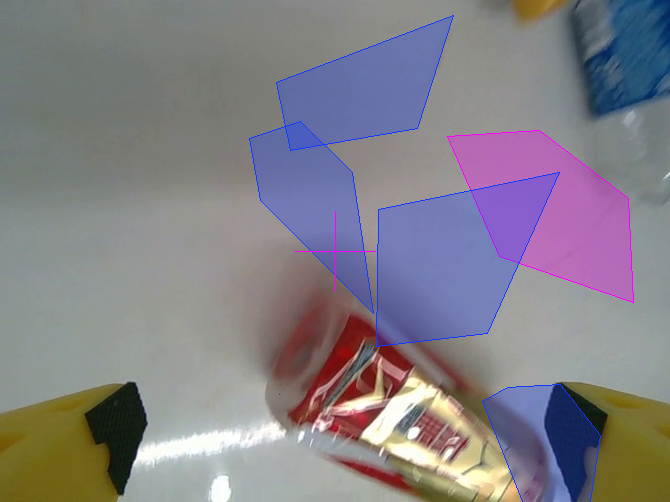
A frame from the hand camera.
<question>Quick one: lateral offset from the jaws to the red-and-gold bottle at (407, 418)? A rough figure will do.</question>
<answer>1 inch right</answer>
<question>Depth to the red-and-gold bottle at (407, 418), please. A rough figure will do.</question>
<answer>7 inches</answer>
